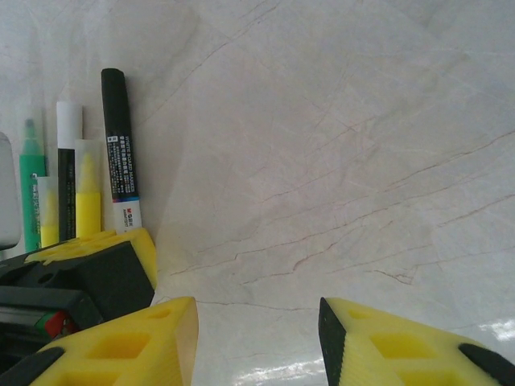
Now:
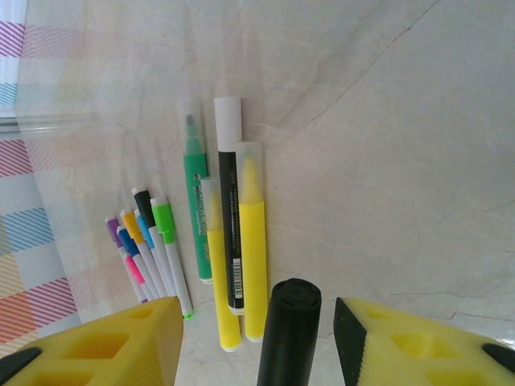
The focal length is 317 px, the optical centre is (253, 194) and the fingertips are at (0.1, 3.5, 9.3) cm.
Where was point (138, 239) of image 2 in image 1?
out of view
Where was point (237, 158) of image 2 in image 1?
[76, 154]
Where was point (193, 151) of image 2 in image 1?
[31, 151]
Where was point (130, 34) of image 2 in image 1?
out of view
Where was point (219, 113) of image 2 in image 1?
[60, 115]
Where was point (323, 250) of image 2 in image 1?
[151, 227]
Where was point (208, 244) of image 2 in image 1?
[41, 240]
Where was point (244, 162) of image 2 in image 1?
[82, 158]
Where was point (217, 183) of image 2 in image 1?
[55, 181]
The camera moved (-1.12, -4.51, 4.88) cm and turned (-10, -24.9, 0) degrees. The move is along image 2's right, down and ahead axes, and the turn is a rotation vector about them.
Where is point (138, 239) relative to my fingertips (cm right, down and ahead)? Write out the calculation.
Match in image 1: out of view, so can't triangulate
Estimated depth ≈ 32.8 cm
Right of the camera = (x - centre x) * depth / focal length = (138 - 253) * 32.8 / 317 = -11.9 cm
Down from the camera = (y - centre y) * depth / focal length = (239 - 194) * 32.8 / 317 = 4.7 cm
From the fingertips = (right, down, depth) - fingertips = (-11.9, 4.7, 32.8) - (0.1, 3.5, 9.3) = (-12.0, 1.2, 23.5) cm
Between the fingers? no
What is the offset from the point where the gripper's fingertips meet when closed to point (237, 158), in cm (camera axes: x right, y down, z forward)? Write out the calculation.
Match in image 1: (76, 154)
Lens distortion: small
With the camera's turn undone = (76, 154) rotated by (10, 24.9, 0) degrees = (226, 104)
Parallax in y = 104 - 158 = -54 px
Pixels from centre = 104 - 194 = -90 px
Depth = (focal length * move down - pixels from centre * move ahead) / parallax = (317 * (-4.51) - (-90) * 4.88) / (-54) = (-1429.67 - (-439.2)) / (-54) = -990.47 / (-54) = 18.3 cm
Right of the camera = (x - centre x) * depth / focal length = (237 - 253) * 18.3 / 317 = -0.9 cm
Down from the camera = (y - centre y) * depth / focal length = (158 - 194) * 18.3 / 317 = -2.1 cm
From the fingertips = (right, down, depth) - fingertips = (-0.9, -2.1, 18.3) - (0.1, 3.5, 9.3) = (-1.0, -5.6, 9.0) cm
Between the fingers? no
